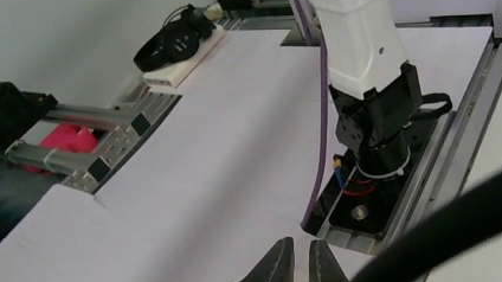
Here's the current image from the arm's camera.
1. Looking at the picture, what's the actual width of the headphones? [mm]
My estimate is 72 mm.
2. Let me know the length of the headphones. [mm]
Looks like 151 mm.
